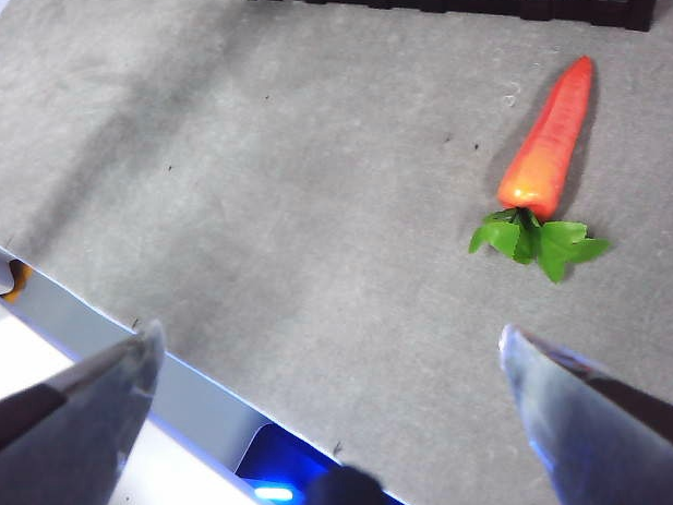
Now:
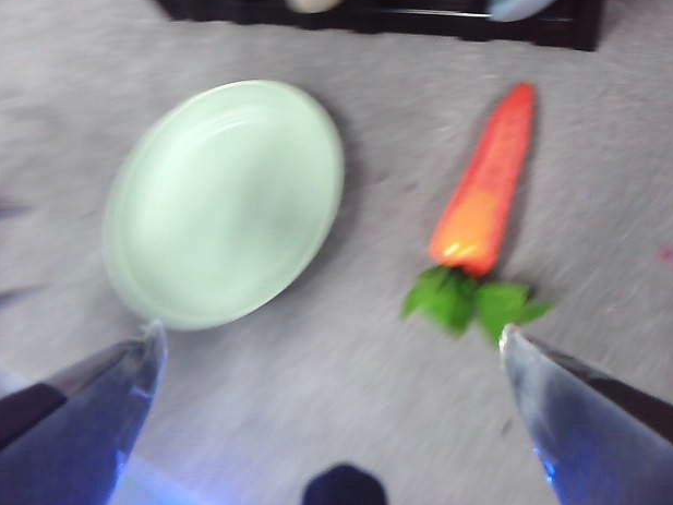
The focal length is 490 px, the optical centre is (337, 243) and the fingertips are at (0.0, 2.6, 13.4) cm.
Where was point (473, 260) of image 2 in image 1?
[537, 205]
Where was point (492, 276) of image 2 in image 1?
[554, 221]
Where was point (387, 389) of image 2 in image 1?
[451, 318]
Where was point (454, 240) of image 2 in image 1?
[520, 187]
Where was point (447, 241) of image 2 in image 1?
[514, 188]
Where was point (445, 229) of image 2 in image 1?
[512, 178]
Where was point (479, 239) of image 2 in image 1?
[543, 188]
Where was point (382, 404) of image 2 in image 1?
[446, 329]
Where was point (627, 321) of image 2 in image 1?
out of view
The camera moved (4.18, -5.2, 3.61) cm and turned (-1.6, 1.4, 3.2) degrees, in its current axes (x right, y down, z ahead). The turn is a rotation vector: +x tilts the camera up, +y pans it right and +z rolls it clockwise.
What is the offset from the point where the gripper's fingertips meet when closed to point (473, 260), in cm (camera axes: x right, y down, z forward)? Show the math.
In image 1: (537, 205)
Lens distortion: small
Without the rotation = (537, 205) rotated by (1.6, -1.4, -3.2) degrees = (521, 181)
Disparity in y = 181 - 260 = -79 px
Pixels from centre = 181 - 243 = -62 px
Depth = (focal length * move down - pixels from centre * move ahead) / disparity = (490 * (-5.2) - (-62) * 3.61) / (-79) = (-2548 - (-223.82)) / (-79) = -2324.18 / (-79) = 29.4 cm
Right of the camera = (x - centre x) * depth / focal length = (473 - 337) * 29.4 / 490 = 8.2 cm
Down from the camera = (y - centre y) * depth / focal length = (260 - 243) * 29.4 / 490 = 1.0 cm
From the fingertips = (right, down, depth) - fingertips = (8.2, 1.0, 29.4) - (0.0, 2.6, 13.4) = (8.2, -1.6, 16.0) cm
Between the fingers? no
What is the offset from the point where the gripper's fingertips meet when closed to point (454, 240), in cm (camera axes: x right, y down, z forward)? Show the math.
In image 1: (520, 187)
Lens distortion: small
Without the rotation = (520, 187) rotated by (1.6, -1.4, -3.2) degrees = (503, 164)
Disparity in y = 164 - 240 = -76 px
Pixels from centre = 164 - 243 = -79 px
Depth = (focal length * move down - pixels from centre * move ahead) / disparity = (490 * (-5.2) - (-79) * 3.61) / (-76) = (-2548 - (-285.19)) / (-76) = -2262.81 / (-76) = 29.8 cm
Right of the camera = (x - centre x) * depth / focal length = (454 - 337) * 29.8 / 490 = 7.1 cm
Down from the camera = (y - centre y) * depth / focal length = (240 - 243) * 29.8 / 490 = -0.2 cm
From the fingertips = (right, down, depth) - fingertips = (7.1, -0.2, 29.8) - (0.0, 2.6, 13.4) = (7.1, -2.8, 16.4) cm
Between the fingers? no
